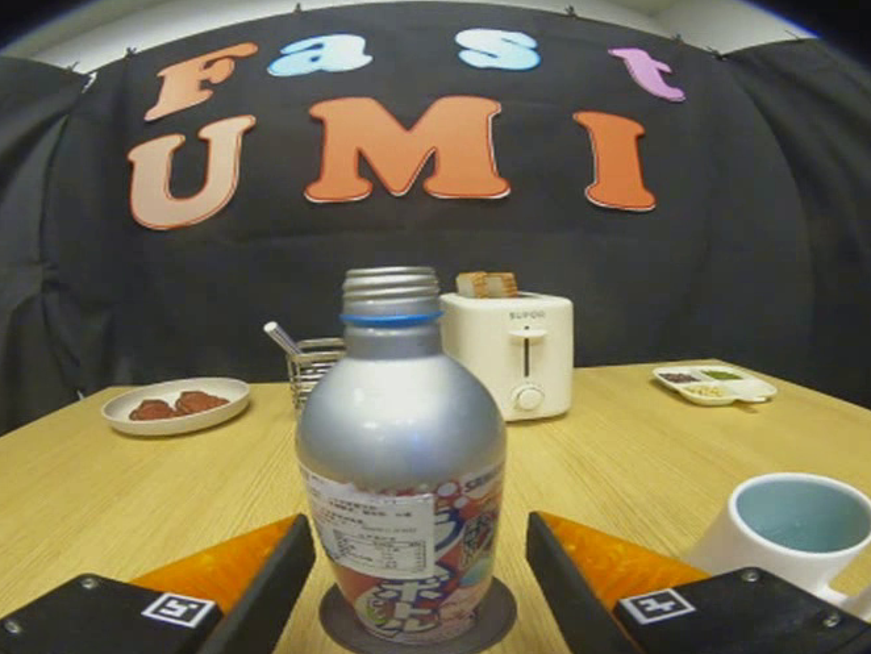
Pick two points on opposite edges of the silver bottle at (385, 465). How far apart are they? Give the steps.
Physical size ~ 6.2 cm
Edge pixels: (300, 470), (505, 459)
Size in pixels = sqrt((505 - 300)**2 + (470 - 459)**2) = 205 px
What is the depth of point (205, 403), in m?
0.503
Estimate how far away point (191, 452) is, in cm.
39.3
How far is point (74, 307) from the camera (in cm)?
77.7
